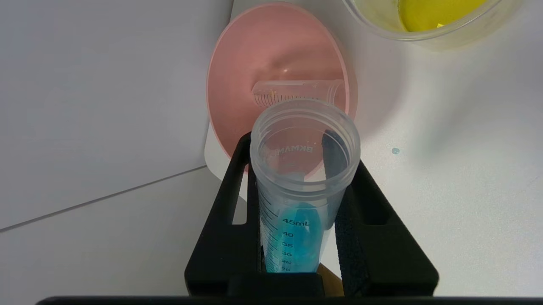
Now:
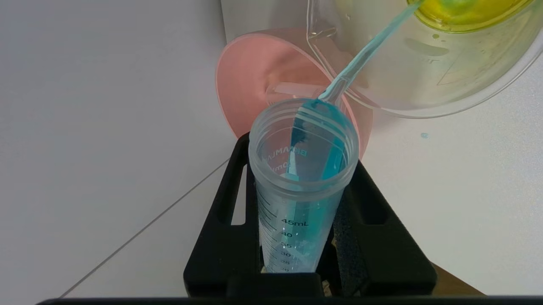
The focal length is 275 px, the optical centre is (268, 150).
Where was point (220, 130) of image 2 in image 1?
[188, 135]
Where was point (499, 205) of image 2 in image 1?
[456, 231]
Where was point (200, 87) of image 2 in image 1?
[185, 78]
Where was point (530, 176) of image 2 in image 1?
[485, 197]
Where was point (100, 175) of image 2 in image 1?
[44, 114]
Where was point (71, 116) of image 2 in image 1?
[48, 29]
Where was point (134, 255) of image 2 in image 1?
[28, 247]
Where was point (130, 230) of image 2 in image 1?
[42, 206]
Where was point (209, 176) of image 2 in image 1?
[158, 183]
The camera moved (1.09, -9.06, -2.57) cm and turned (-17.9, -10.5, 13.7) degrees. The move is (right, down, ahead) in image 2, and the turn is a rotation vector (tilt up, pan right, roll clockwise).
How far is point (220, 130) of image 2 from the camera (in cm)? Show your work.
In image 1: (188, 135)
Lens distortion: small
Without the rotation = (188, 135) rotated by (17.9, 10.5, -13.7) degrees = (226, 62)
Shift in y = 62 - 130 = -68 px
Pixels from centre = 62 - 150 = -88 px
Depth = (focal length * move down - pixels from centre * move ahead) / shift = (275 * (-9.06) - (-88) * (-2.57)) / (-68) = (-2491.5 - 226.16) / (-68) = -2717.66 / (-68) = 40.0 cm
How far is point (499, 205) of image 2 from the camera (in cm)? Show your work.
In image 1: (456, 231)
Lens distortion: small
Without the rotation = (456, 231) rotated by (17.9, 10.5, -13.7) degrees = (543, 90)
Shift in y = 90 - 205 = -115 px
Pixels from centre = 90 - 150 = -60 px
Depth = (focal length * move down - pixels from centre * move ahead) / shift = (275 * (-9.06) - (-60) * (-2.57)) / (-115) = (-2491.5 - 154.2) / (-115) = -2645.7 / (-115) = 23.0 cm
